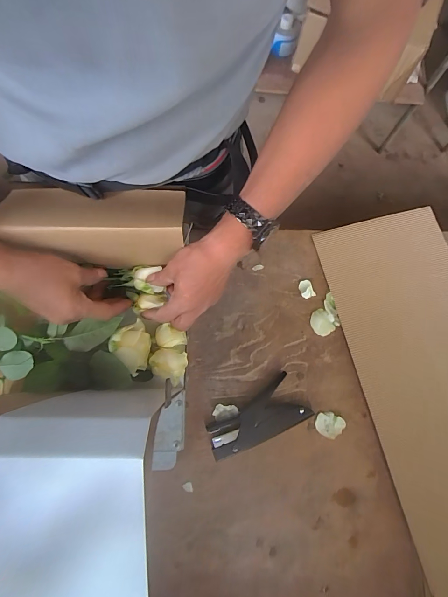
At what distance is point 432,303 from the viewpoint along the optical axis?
0.50m

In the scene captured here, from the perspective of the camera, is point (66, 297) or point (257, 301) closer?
point (66, 297)

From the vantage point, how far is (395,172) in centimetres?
139.0

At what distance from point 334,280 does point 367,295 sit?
57 mm

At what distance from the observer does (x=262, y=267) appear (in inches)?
20.80

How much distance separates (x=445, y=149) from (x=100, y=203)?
62.14 inches

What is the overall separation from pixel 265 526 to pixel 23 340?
0.43m

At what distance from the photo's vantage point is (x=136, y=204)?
378mm

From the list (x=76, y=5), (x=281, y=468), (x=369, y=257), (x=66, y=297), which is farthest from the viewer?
(x=369, y=257)

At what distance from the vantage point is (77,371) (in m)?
0.41

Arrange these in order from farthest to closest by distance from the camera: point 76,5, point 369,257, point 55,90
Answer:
point 369,257 → point 55,90 → point 76,5

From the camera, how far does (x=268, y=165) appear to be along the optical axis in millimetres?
333

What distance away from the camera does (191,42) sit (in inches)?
7.66

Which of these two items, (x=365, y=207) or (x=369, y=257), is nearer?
(x=369, y=257)

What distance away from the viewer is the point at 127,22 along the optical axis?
0.18 meters

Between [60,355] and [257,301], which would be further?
[257,301]

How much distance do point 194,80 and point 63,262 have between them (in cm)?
24.4

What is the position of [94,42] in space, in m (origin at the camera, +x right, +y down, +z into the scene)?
(-0.078, -0.154, 0.193)

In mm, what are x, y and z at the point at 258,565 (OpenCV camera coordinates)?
(47, 362, 433)

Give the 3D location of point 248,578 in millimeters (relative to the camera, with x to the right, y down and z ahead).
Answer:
(33, 377, 432)

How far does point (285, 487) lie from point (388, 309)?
30.8cm

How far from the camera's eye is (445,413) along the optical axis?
1.523 feet

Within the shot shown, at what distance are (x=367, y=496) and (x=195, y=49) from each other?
0.56 meters
